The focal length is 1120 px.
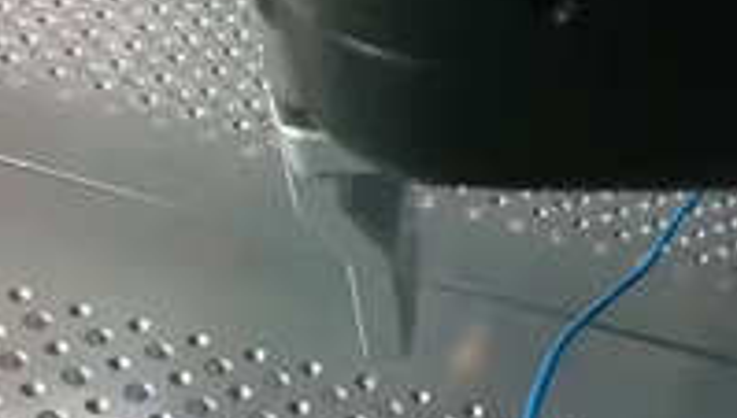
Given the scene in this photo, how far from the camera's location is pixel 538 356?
0.431 m

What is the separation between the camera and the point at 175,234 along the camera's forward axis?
0.446 m

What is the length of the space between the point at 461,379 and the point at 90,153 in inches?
7.00

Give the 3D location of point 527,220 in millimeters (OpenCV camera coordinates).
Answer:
(72, 5, 507)

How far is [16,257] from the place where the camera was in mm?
418

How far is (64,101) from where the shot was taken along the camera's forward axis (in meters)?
0.500

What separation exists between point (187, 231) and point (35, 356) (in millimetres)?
87

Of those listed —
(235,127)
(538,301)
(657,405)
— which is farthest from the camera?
(235,127)

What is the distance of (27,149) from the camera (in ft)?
1.534

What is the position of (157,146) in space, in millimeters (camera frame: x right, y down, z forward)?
(-87, -26, 490)

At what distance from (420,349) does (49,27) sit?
0.800 feet

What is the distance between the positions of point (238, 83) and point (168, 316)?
0.167 meters

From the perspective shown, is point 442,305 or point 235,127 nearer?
point 442,305

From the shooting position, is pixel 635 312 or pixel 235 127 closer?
pixel 635 312

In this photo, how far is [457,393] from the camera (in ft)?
1.332

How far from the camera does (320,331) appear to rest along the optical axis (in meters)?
0.419

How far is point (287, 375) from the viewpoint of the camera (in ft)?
1.301

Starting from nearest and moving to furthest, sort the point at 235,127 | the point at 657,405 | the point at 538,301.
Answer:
1. the point at 657,405
2. the point at 538,301
3. the point at 235,127

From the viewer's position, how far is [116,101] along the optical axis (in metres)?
0.509

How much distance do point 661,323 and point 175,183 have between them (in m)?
0.209

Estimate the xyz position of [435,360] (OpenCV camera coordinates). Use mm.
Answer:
(25, 57, 418)

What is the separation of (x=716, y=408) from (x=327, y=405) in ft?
0.513
